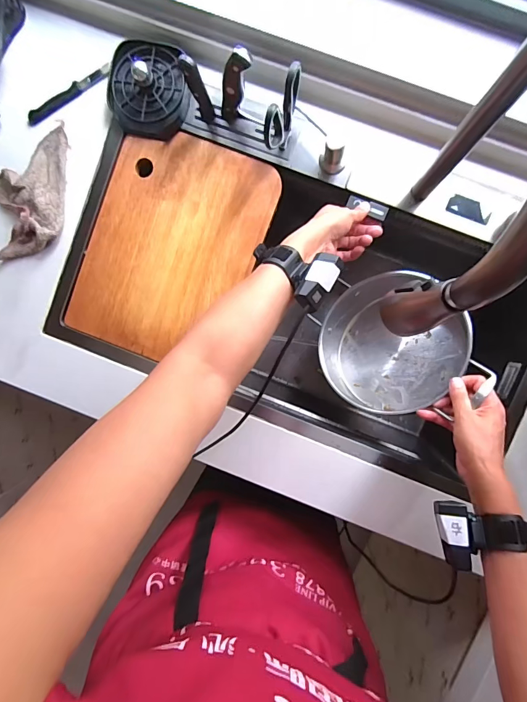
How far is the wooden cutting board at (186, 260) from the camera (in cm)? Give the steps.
Endpoints: (210, 142), (131, 352)
Physical span ≈ 35.6 cm
Span in pixels = √((210 − 131)² + (352 − 142)²) = 224 px
Focal length ≈ 370 px
Distance from the camera = focal length × physical span ÷ span in pixels = 370 × 35.6 ÷ 224 = 58.8 cm
